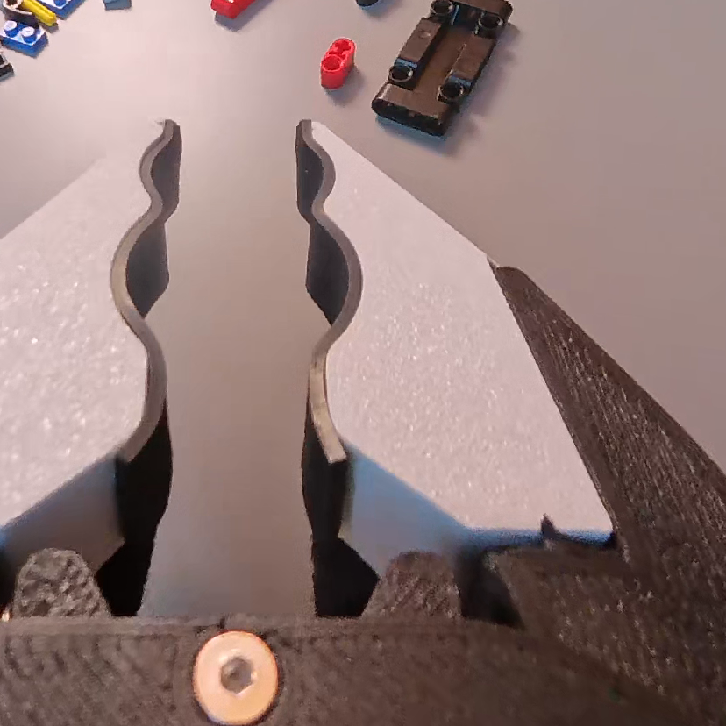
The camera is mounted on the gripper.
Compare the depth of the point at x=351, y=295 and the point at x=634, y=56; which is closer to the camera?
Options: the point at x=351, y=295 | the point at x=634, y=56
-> the point at x=351, y=295
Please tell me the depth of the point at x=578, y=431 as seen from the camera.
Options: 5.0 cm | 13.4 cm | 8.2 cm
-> 8.2 cm
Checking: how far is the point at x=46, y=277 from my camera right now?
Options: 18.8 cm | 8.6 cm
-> 8.6 cm
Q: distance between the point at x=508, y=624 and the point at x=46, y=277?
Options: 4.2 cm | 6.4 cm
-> 6.4 cm
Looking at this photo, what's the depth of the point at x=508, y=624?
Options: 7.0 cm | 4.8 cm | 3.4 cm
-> 7.0 cm
